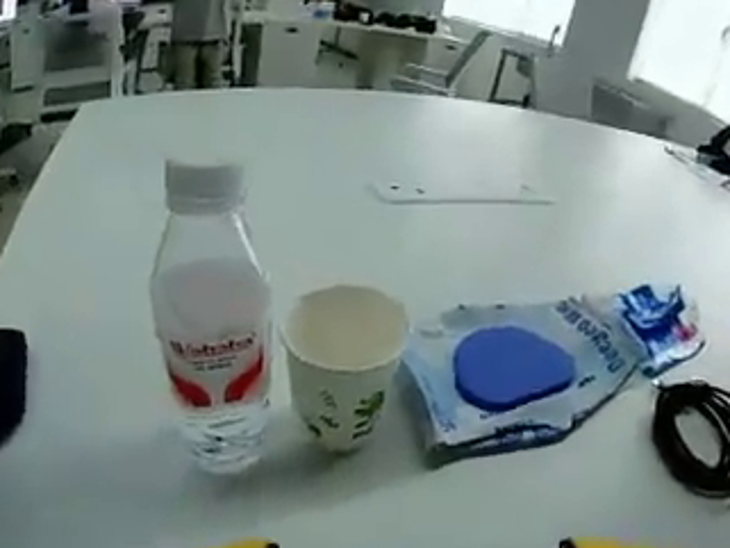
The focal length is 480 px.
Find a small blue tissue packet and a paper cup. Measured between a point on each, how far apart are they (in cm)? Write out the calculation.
Small blue tissue packet: at (510, 376), depth: about 35.3 cm
Paper cup: at (344, 335), depth: about 27.7 cm
Gap across the image: about 11.5 cm
Depth gap = 35.3 - 27.7 = 7.6 cm
Straight-line distance = sqrt(gap across the image^2 + depth gap^2) = sqrt(11.5^2 + 7.6^2) = 13.8 cm
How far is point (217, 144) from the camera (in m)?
0.620
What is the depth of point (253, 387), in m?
0.217
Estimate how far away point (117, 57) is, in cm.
173.7
